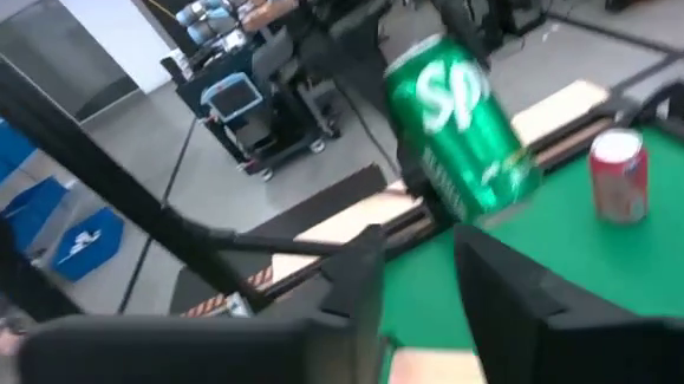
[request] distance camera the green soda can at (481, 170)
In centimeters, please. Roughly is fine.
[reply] Approximately 25 cm.
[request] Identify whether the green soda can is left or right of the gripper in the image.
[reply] That's right.
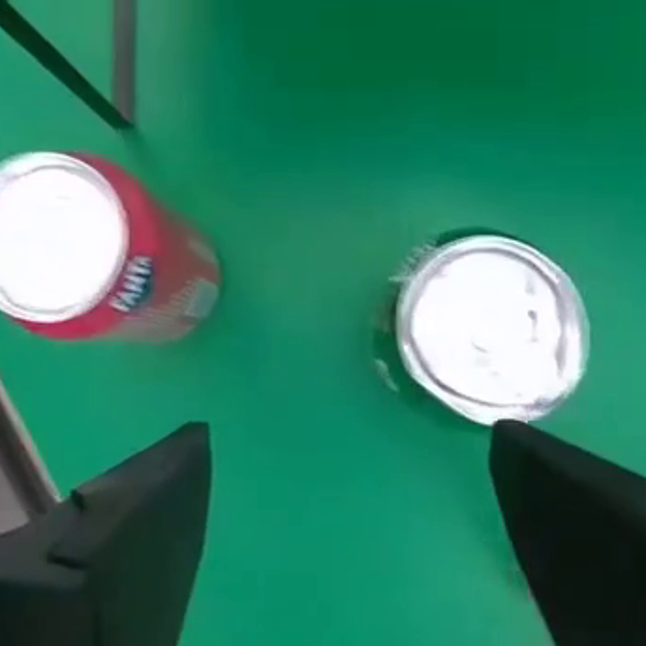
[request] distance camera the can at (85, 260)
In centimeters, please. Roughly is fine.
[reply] Approximately 20 cm.
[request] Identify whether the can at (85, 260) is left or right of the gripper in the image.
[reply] That's left.
